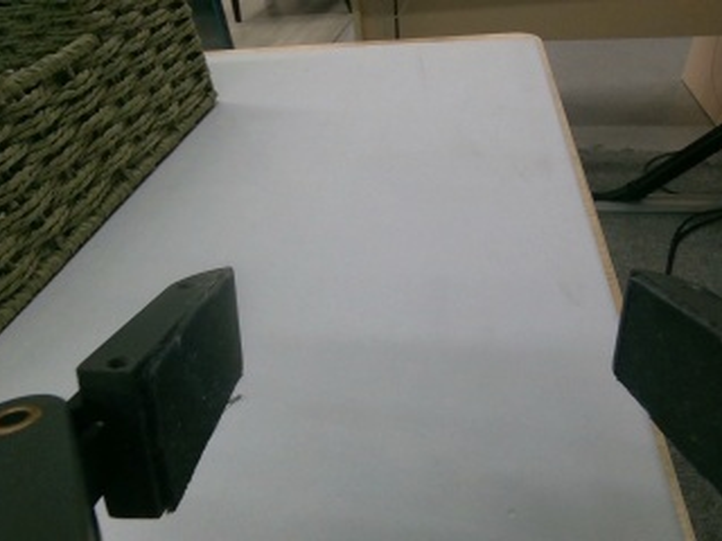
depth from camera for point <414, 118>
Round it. 29 cm.
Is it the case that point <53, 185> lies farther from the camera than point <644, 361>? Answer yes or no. Yes.
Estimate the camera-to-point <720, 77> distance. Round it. 150 cm.
